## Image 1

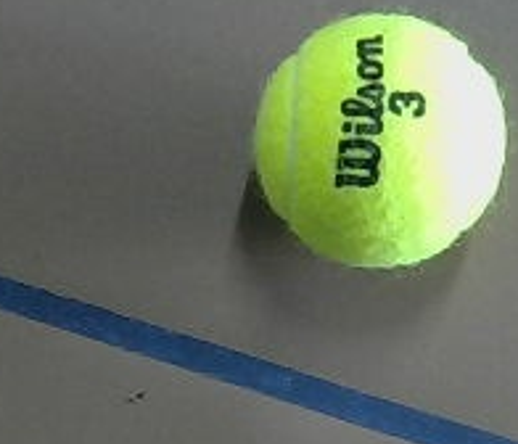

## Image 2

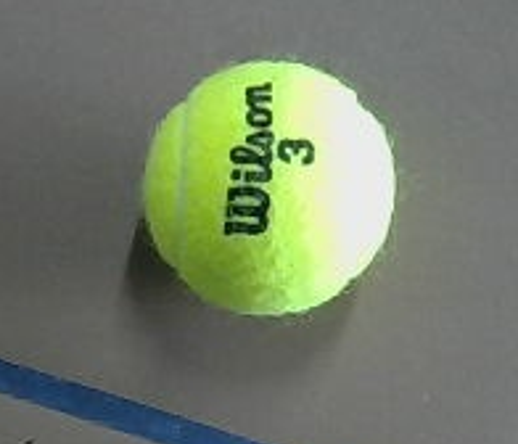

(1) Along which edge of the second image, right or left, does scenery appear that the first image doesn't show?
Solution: right
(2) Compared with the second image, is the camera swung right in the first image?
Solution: no
